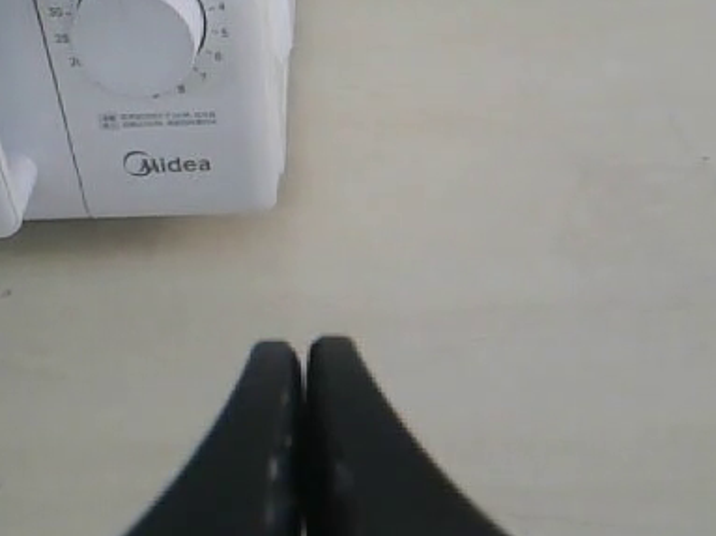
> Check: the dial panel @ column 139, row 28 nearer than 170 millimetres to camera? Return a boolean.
false
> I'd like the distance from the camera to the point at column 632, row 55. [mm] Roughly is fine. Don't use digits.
five hundred twenty millimetres
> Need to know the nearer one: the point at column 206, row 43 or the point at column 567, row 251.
the point at column 206, row 43
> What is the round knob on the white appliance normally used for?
It is normally turned to choose a setting on the appliance.
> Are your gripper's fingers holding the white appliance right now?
No, the gripper's fingers aren't holding the appliance.
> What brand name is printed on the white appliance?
The name printed on it is Midea.
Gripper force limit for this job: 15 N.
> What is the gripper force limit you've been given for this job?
The gripper force limit for this job is 15 N.
